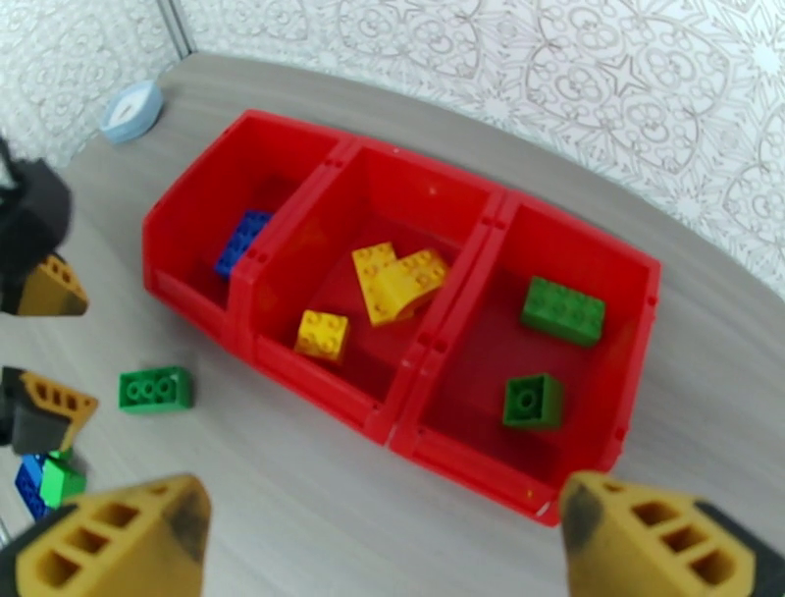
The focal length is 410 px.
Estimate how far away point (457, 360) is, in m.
0.290
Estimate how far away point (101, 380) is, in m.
0.301
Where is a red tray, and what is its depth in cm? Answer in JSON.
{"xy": [418, 384], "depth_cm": 21.3}
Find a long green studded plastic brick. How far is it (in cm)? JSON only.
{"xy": [151, 390], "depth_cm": 28.3}
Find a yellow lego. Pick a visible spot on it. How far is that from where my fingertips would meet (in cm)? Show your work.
Where the fingertips would meet: pixel (399, 505), depth ~ 9.0 cm
Yellow lego: pixel (323, 332), depth ~ 28.6 cm
Ahead = object depth - fingertip depth = 28.6 - 9.0 = 19.6 cm
Right of the fingertips ~ -4.9 cm
Down from the fingertips ~ -2.7 cm
Distance = sqrt(ahead**2 + right**2 + down**2) = sqrt(19.6**2 + (-4.9)**2 + (-2.7)**2) = 20.4 cm
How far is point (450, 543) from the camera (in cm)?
23.5
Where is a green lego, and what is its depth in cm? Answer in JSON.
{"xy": [559, 311], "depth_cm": 27.8}
